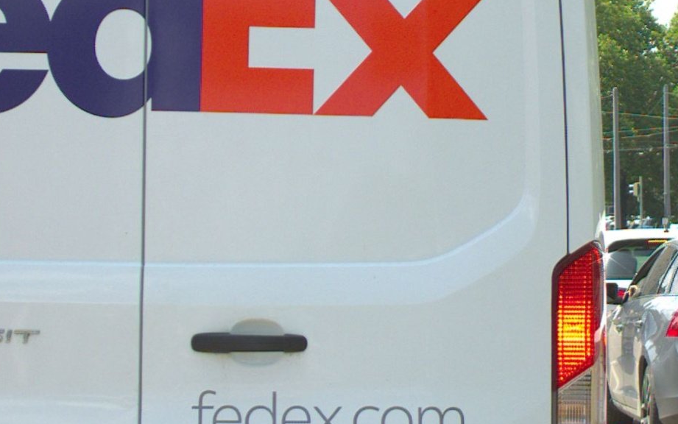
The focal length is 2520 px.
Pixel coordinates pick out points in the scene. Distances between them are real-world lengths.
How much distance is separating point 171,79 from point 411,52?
1.63 ft

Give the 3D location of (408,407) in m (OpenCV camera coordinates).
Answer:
(0.14, 0.40, 5.13)

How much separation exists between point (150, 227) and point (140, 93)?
0.95 ft

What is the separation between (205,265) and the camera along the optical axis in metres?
5.14

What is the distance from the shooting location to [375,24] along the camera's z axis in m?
5.20

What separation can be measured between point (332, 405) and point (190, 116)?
0.66 m

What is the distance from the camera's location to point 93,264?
5.15 m

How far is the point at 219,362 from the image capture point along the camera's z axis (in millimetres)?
5105

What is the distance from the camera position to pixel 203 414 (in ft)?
16.8

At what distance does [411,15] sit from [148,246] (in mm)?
718

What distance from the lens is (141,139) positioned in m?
5.22

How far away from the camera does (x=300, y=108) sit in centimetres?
519

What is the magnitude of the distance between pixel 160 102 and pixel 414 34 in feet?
1.77

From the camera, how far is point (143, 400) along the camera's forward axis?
203 inches

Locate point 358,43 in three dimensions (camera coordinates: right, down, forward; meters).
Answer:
(0.04, -0.35, 5.20)

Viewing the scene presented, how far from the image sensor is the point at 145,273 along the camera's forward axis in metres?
5.16

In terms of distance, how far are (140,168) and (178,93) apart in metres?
0.18

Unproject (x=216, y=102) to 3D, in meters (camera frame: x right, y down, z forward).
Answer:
(-0.25, -0.22, 5.22)
